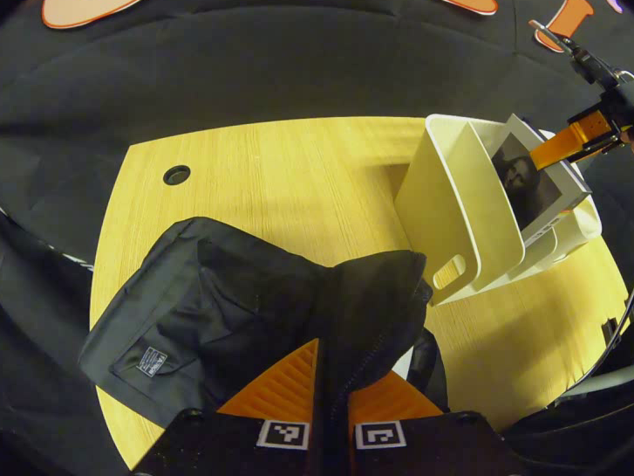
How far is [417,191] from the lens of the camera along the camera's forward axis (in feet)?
1.30

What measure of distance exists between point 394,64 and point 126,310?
63.7 cm

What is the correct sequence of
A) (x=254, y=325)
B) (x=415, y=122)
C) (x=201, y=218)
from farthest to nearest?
(x=415, y=122), (x=201, y=218), (x=254, y=325)

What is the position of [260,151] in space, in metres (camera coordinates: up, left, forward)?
(0.199, 0.116, 0.535)

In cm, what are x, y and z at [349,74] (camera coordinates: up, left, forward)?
(36.1, -6.1, 45.6)

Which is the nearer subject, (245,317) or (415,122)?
(245,317)

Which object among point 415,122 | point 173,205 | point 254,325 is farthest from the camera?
point 415,122

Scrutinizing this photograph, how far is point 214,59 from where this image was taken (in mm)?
370

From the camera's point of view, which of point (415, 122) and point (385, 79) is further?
point (415, 122)

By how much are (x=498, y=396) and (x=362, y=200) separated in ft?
1.47

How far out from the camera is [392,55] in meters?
0.41

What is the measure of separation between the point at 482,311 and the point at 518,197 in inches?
8.21

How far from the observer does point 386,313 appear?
12.0 centimetres

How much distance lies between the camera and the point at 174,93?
1.379ft

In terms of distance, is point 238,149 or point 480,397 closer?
point 480,397

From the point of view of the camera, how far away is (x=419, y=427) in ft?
0.20

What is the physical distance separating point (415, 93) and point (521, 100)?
32.6 centimetres

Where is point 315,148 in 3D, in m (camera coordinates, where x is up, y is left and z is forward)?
(0.210, 0.004, 0.549)

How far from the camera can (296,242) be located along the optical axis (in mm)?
424

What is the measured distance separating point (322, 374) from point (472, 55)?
66.2 centimetres

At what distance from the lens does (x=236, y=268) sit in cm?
32.9

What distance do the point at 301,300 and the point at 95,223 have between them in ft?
2.51

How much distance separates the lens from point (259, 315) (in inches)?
11.85
